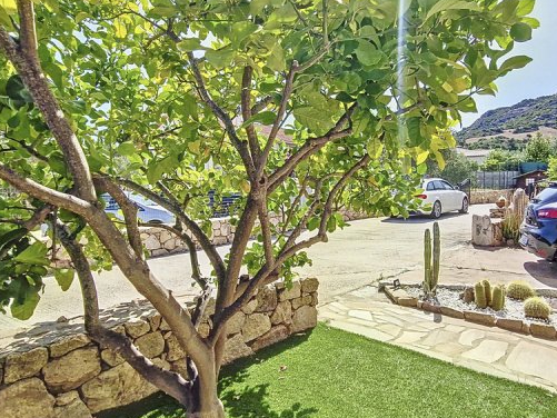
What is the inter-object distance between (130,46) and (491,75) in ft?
6.62

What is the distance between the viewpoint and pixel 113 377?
10.6ft

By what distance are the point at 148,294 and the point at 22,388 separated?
1879mm

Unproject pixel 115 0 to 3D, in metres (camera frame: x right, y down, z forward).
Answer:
(-1.01, -1.31, 2.41)

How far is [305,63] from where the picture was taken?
1072mm

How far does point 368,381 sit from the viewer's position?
3.41 m

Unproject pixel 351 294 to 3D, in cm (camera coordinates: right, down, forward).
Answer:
(126, 142, 616)

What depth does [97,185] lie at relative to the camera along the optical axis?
1.66 metres

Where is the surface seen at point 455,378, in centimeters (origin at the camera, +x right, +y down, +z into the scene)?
(167, 159, 336)

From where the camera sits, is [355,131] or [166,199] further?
[166,199]

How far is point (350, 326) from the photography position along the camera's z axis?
15.6 feet

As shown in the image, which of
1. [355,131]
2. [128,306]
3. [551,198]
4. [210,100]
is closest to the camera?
[355,131]

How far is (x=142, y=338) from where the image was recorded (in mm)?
3450

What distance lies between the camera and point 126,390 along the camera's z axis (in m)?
3.32

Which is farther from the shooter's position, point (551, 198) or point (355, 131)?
point (551, 198)

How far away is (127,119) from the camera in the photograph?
2366mm

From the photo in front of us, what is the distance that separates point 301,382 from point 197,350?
6.26 ft

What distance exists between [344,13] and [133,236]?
133 cm

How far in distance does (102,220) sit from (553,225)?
753cm

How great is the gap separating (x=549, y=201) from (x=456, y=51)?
23.0 ft

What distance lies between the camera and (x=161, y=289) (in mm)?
1767

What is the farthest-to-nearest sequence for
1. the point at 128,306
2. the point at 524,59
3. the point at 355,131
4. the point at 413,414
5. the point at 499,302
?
the point at 499,302 > the point at 128,306 > the point at 413,414 > the point at 355,131 > the point at 524,59

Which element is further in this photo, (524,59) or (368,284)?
(368,284)
